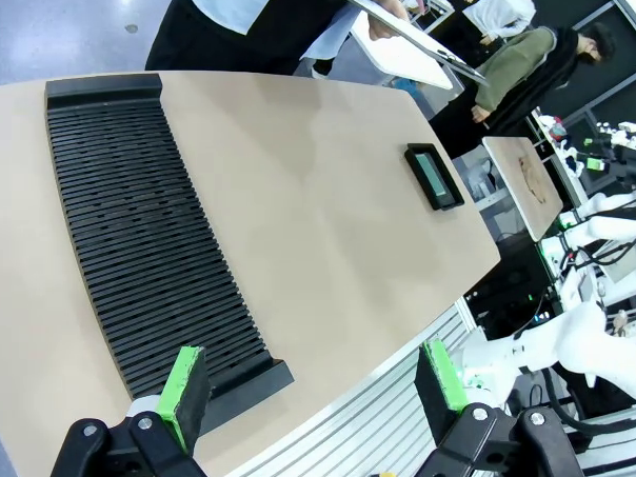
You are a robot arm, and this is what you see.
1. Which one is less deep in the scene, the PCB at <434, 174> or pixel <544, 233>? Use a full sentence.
Of the two, the PCB at <434, 174> and pixel <544, 233>, the one nearest the camera is the PCB at <434, 174>.
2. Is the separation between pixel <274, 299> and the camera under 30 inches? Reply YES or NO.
YES
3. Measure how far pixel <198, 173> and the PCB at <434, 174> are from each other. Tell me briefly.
Straight-line distance, pixel <198, 173> to the PCB at <434, 174>: 25.6 inches.
